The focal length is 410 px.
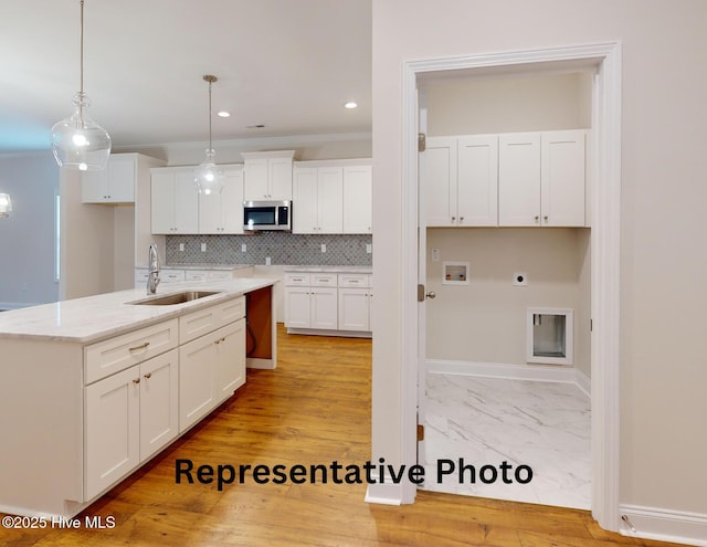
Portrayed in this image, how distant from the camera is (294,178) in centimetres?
580

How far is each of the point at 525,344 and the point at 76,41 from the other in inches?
175

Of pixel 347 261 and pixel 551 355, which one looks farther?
pixel 347 261

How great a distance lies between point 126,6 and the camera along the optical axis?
2.70 meters

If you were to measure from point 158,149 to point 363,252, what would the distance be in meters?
3.72

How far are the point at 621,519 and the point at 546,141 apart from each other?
2.66 meters

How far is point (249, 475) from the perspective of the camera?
7.16 feet

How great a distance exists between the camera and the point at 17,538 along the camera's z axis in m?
1.70

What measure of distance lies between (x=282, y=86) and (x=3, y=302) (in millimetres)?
6885

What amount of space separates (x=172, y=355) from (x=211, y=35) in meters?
2.38

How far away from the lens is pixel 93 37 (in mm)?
3107

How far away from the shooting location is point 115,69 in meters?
3.67

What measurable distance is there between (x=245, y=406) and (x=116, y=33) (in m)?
2.96

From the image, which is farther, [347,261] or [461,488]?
[347,261]

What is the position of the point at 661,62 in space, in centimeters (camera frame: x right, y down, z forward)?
(128, -87, 170)

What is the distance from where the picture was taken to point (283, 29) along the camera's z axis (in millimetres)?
3012

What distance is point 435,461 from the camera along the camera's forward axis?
2344 millimetres

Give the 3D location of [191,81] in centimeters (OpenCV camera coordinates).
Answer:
(-156, -185, 395)

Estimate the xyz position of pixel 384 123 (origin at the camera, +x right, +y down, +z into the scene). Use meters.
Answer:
(0.15, -0.70, 1.91)

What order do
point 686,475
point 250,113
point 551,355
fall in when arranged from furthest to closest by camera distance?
point 250,113, point 551,355, point 686,475

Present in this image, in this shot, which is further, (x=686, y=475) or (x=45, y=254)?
(x=45, y=254)

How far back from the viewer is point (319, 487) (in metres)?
2.08

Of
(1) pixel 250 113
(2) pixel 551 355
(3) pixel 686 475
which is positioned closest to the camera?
(3) pixel 686 475
